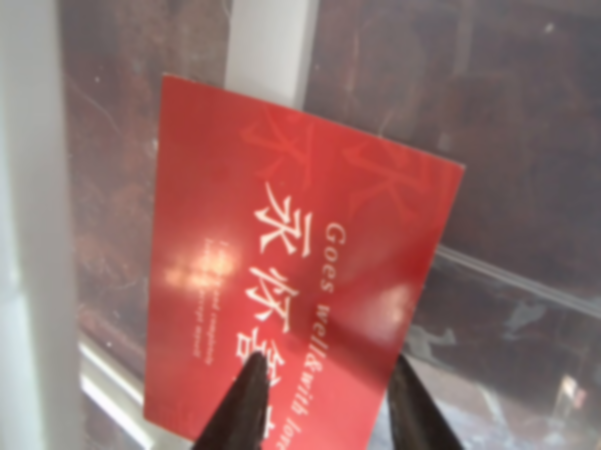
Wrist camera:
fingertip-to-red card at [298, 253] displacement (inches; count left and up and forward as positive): [0.3, 1.0, 0.7]
